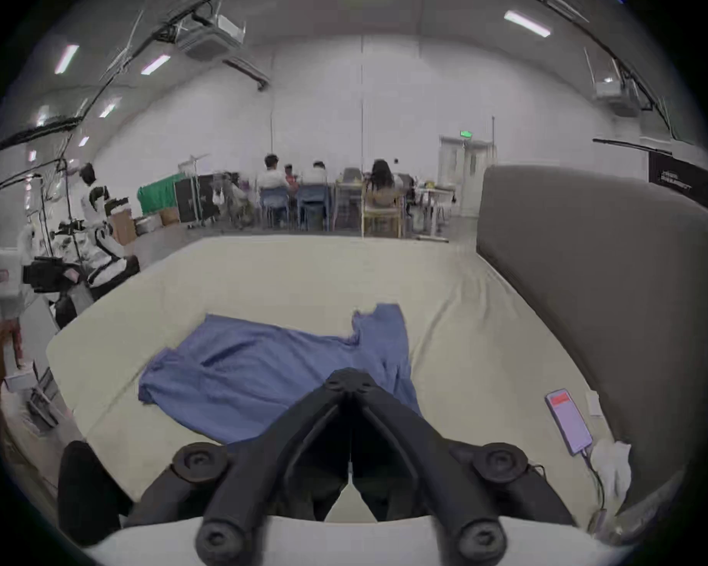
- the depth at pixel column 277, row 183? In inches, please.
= 120.6
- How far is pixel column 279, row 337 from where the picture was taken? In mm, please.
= 520
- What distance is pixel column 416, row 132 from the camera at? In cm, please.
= 471.5
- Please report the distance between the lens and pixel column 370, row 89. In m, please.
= 4.259
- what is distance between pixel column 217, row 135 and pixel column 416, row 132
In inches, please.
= 236.8
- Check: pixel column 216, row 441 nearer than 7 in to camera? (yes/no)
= no
